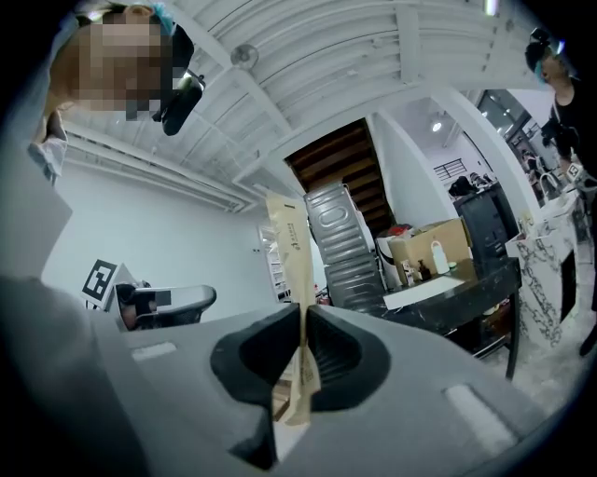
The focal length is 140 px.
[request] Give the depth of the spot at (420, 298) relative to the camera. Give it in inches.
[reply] 21.8
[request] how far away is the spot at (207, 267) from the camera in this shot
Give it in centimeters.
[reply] 178.8
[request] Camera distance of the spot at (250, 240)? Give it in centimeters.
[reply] 271.7
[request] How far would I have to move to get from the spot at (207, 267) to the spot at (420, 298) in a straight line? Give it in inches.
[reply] 91.0
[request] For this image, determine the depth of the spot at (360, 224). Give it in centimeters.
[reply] 132.9
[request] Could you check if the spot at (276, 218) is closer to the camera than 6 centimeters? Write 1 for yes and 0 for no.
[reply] 0
